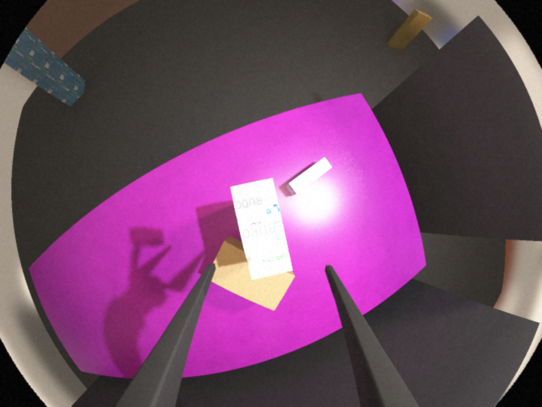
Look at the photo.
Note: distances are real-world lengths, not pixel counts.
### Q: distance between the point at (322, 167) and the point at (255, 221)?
around 23.9 centimeters

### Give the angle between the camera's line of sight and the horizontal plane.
around 85°

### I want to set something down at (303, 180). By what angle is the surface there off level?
around 0°

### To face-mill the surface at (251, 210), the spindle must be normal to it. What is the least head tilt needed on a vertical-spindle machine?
around 0°

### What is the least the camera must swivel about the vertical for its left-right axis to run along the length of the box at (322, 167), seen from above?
around 37°

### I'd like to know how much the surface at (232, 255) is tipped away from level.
around 0°

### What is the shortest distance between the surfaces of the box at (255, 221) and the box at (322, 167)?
around 5.2 centimeters

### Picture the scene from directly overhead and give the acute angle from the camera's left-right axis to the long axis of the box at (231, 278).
around 28°

